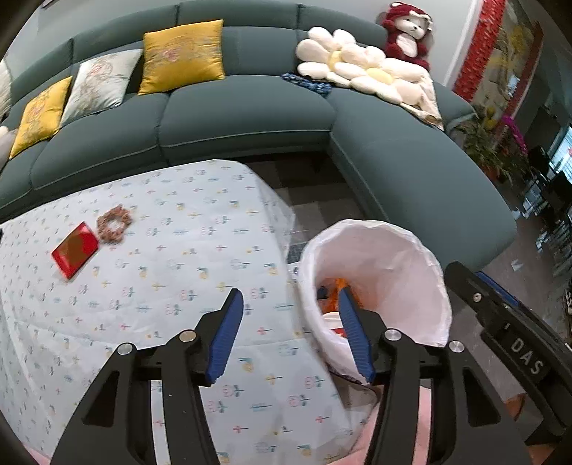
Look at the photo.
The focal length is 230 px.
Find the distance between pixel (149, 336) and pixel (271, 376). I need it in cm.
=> roughly 16.5cm
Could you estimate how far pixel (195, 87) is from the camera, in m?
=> roughly 0.797m
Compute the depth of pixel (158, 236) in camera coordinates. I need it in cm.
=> roughly 32.3cm
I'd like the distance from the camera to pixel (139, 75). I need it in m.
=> roughly 0.764m
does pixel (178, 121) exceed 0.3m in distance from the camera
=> yes
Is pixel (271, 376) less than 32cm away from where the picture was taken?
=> yes
